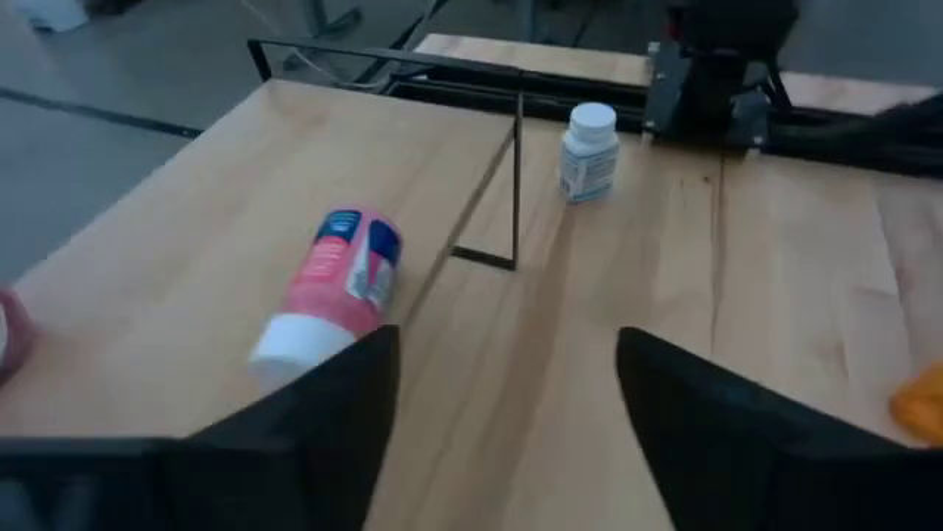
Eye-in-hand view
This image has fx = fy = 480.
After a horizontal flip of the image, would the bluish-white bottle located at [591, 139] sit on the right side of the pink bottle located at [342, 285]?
no
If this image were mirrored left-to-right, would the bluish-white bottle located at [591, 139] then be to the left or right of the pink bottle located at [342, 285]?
left
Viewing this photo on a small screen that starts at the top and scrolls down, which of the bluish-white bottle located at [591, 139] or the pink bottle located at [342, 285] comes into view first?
the bluish-white bottle
